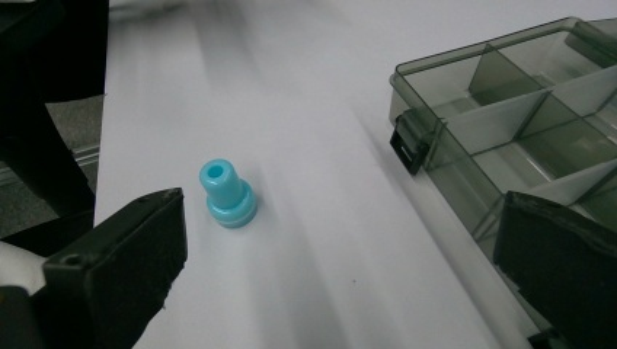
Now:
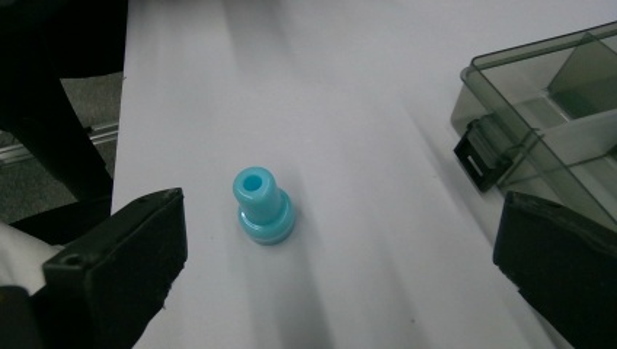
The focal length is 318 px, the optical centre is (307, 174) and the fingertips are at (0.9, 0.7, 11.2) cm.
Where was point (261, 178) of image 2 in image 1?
[223, 167]
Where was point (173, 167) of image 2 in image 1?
[153, 171]
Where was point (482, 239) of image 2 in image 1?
[414, 215]
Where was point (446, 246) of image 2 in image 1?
[383, 221]
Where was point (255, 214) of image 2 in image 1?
[219, 199]
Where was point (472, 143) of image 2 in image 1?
[400, 134]
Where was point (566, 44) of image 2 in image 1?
[473, 53]
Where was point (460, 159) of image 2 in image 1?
[395, 149]
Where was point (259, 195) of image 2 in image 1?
[221, 181]
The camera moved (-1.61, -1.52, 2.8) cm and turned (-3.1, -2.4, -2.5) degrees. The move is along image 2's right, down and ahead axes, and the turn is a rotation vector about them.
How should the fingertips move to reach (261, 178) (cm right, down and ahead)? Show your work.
In image 1: (223, 167)
Lens distortion: small
Without the rotation = (223, 167) rotated by (3.1, 2.4, 2.5) degrees = (238, 147)
Disparity in y = 147 − 178 = -31 px
Pixels from centre = 147 − 174 = -27 px
Depth = (focal length × move down − pixels from centre × move ahead) ÷ disparity = (318 × (-1.52) − (-27) × 2.8) ÷ (-31) = (-483.36 − (-75.6)) ÷ (-31) = -407.76 ÷ (-31) = 13.2 cm
Right of the camera = (x − centre x) × depth ÷ focal length = (261 − 307) × 13.2 ÷ 318 = -1.9 cm
Down from the camera = (y − centre y) × depth ÷ focal length = (178 − 174) × 13.2 ÷ 318 = 0.2 cm
From the fingertips = (right, down, depth) − fingertips = (-1.9, 0.2, 13.2) − (0.9, 0.7, 11.2) = (-2.8, -0.5, 2.0) cm
Would the fingertips close on that exact spot? no
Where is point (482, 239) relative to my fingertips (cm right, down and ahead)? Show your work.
In image 1: (414, 215)
Lens distortion: small
Without the rotation = (414, 215) rotated by (3.1, 2.4, 2.5) degrees = (427, 203)
Disparity in x = 427 − 482 = -55 px
Pixels from centre = 427 − 307 = 120 px
Depth = (focal length × move right − pixels from centre × move ahead) ÷ disparity = (318 × (-1.61) − 120 × 2.8) ÷ (-55) = (-511.98 − 336) ÷ (-55) = -847.98 ÷ (-55) = 15.4 cm
Right of the camera = (x − centre x) × depth ÷ focal length = (482 − 307) × 15.4 ÷ 318 = 8.5 cm
Down from the camera = (y − centre y) × depth ÷ focal length = (239 − 174) × 15.4 ÷ 318 = 3.1 cm
From the fingertips = (right, down, depth) − fingertips = (8.5, 3.1, 15.4) − (0.9, 0.7, 11.2) = (7.6, 2.4, 4.2) cm
Would the fingertips close on that exact spot? no
